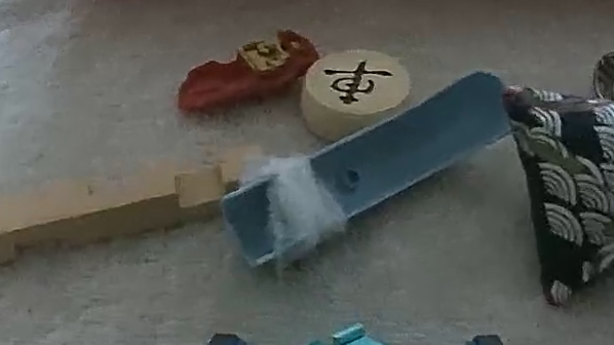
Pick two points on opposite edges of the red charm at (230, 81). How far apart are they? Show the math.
True size ≈ 4.2 cm
Opposite edges: (178, 102), (314, 48)
Size in pixels = sqrt((314 - 178)^2 + (102 - 48)^2) = 146 px
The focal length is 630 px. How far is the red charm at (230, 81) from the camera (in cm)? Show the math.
Distance from the camera = focal length * true size / size in pixels = 630 * 4.2 / 146 = 18.1 cm
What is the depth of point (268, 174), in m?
0.138
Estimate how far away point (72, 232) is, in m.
0.141
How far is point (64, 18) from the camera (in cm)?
20.5
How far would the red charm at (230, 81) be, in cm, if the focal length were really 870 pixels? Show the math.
Distance from the camera = focal length * true size / size in pixels = 870 * 4.2 / 146 = 25.0 cm
